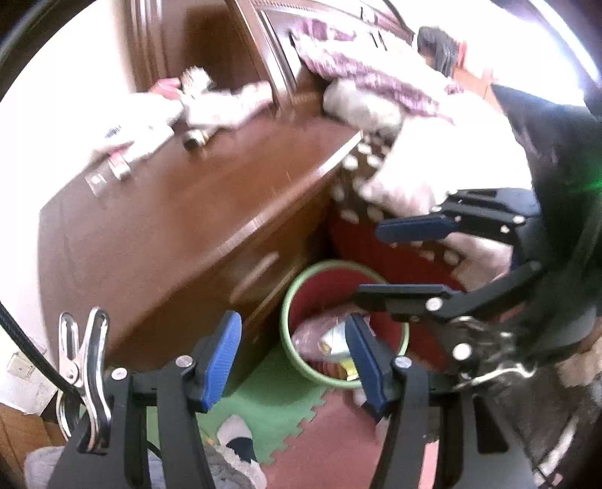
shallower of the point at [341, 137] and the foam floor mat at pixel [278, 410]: the point at [341, 137]
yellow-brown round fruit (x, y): not in view
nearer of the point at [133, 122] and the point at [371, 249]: the point at [133, 122]
